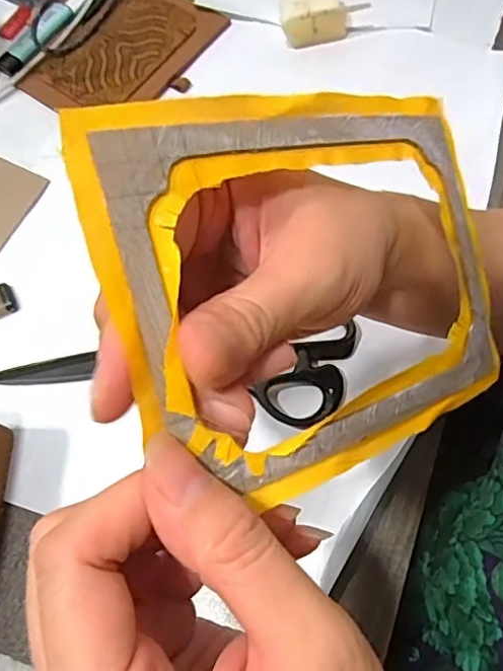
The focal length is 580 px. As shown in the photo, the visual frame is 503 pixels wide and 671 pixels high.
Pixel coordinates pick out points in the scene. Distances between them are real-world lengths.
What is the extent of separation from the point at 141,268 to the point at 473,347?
0.130 metres

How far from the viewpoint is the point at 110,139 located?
144 millimetres

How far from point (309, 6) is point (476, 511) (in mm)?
399

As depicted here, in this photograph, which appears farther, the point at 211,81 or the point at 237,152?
the point at 211,81

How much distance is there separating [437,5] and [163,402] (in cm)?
49.4

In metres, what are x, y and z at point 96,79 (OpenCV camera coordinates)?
(-0.126, -0.208, 0.483)

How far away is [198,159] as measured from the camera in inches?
6.06

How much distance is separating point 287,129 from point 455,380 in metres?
0.103

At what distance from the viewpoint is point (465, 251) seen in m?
0.214

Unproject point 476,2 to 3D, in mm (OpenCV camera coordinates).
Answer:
(189, -280, 497)

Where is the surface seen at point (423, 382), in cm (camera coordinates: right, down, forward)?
(5.7, 1.6, 19.3)

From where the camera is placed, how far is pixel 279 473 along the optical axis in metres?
0.160

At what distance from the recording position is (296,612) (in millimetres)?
133

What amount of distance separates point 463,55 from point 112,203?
447 millimetres

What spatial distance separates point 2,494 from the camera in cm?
37.0

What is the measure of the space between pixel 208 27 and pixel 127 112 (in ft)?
1.330

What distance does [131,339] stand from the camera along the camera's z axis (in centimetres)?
14.2

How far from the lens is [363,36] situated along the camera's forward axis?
491 mm

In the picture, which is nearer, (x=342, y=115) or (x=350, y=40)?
(x=342, y=115)

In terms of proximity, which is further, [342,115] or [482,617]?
[482,617]

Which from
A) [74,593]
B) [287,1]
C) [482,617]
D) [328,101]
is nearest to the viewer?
[74,593]

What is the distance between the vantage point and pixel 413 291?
249 mm

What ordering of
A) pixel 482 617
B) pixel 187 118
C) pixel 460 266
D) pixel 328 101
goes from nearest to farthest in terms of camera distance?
pixel 187 118 < pixel 328 101 < pixel 460 266 < pixel 482 617
